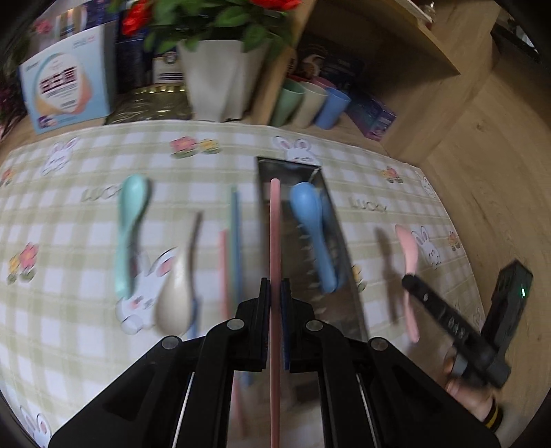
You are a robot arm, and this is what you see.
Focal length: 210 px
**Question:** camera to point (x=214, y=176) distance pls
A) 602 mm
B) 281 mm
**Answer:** B) 281 mm

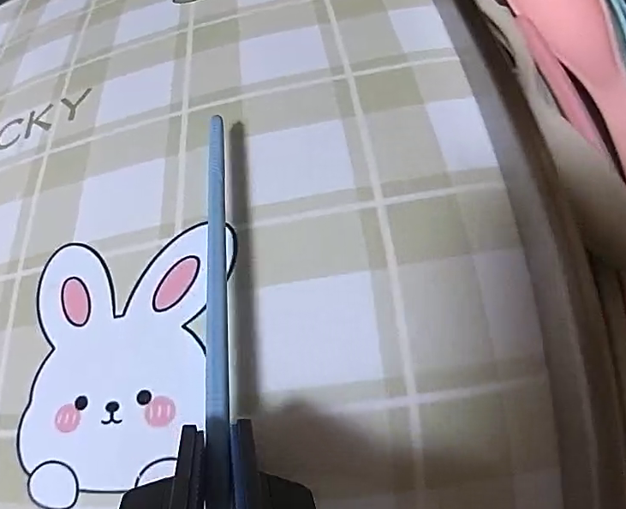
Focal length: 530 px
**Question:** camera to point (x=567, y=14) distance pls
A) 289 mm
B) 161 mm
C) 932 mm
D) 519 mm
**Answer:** B) 161 mm

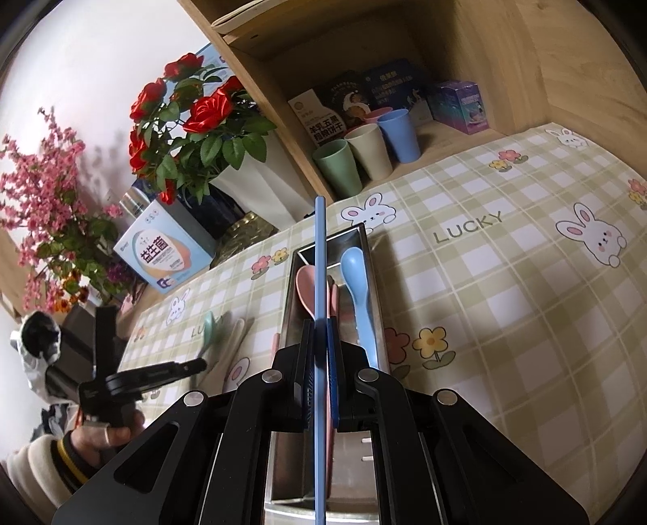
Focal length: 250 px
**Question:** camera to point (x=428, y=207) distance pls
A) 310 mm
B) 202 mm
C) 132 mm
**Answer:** A) 310 mm

